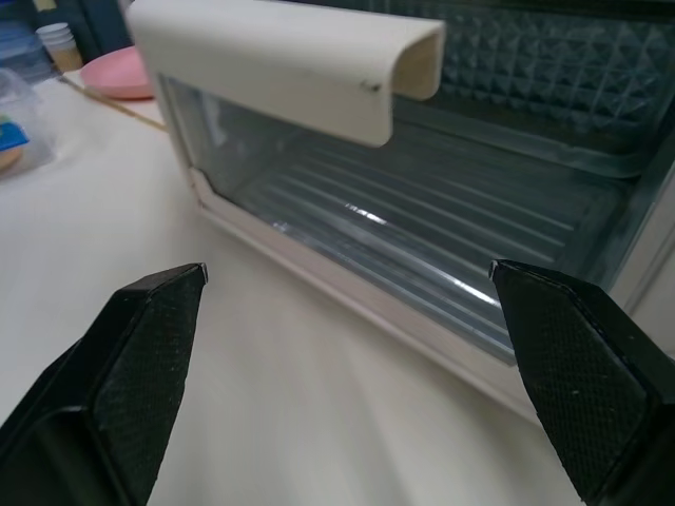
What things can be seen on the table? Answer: A clear-fronted box with a white handle, a pink dish, some stacked cups and a clear plastic bag or pack.
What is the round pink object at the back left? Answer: a plate or shallow dish
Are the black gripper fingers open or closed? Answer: open
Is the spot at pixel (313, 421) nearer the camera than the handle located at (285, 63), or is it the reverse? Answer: The handle located at (285, 63)
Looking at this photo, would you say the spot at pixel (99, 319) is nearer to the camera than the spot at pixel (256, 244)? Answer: Yes
